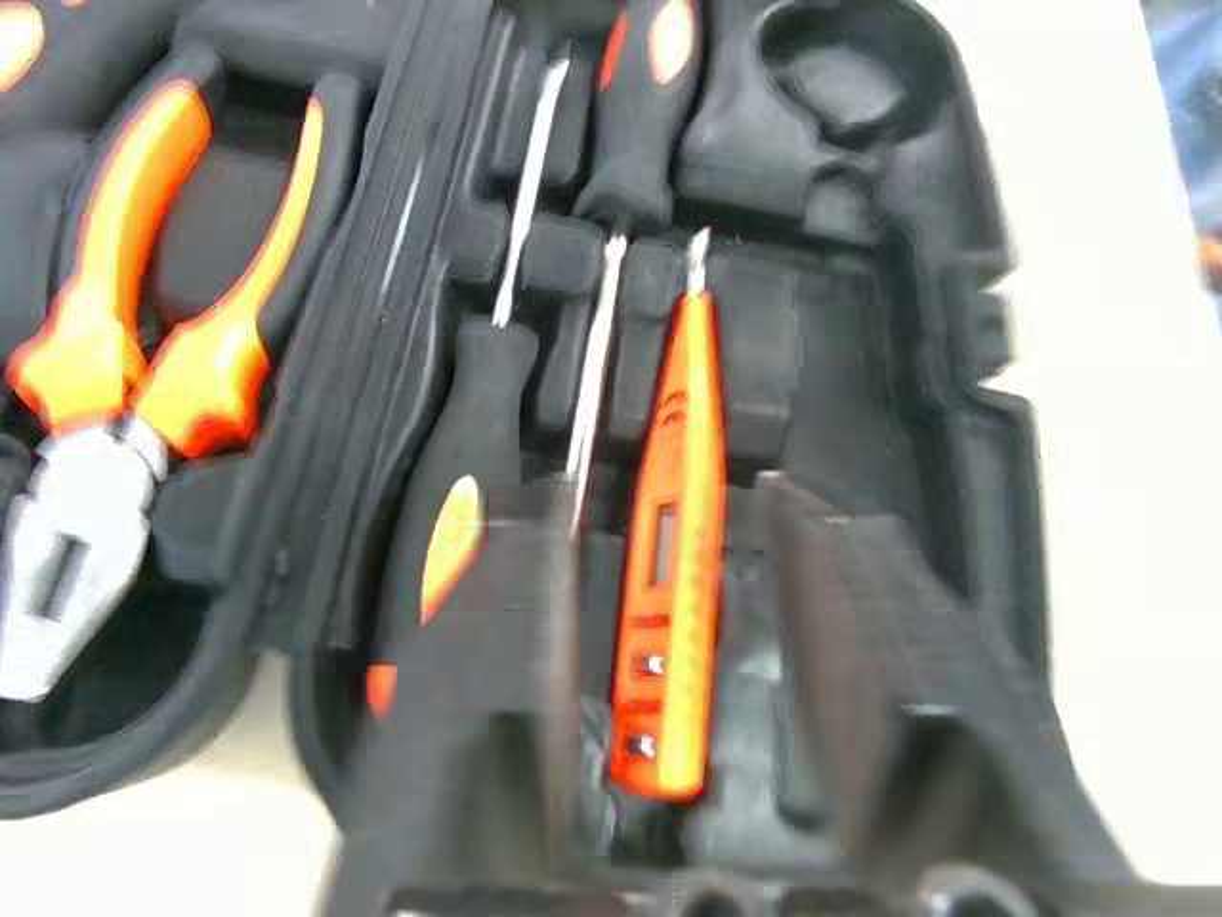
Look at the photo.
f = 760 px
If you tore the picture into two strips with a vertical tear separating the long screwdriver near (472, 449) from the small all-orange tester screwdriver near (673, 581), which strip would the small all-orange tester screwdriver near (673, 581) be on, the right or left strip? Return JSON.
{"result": "right"}

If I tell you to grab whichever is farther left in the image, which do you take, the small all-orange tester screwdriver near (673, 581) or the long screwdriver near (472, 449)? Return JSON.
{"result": "the long screwdriver"}

